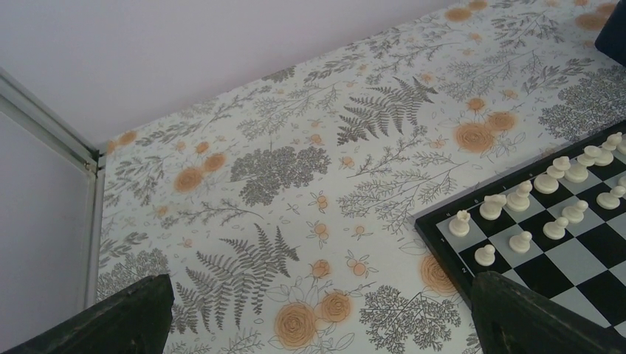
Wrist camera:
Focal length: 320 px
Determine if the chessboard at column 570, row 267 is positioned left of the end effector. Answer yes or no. no
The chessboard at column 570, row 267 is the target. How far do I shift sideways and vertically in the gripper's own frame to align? 21.1 centimeters right; 11.0 centimeters down
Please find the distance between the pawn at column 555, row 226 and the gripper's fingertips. about 27.8 centimeters
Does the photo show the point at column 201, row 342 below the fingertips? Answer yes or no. yes
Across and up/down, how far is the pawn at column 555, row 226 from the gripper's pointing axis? 20.7 centimeters right; 8.6 centimeters down
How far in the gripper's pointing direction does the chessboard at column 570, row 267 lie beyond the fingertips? about 13.9 centimeters
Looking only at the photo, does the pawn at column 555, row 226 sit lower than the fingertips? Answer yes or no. no
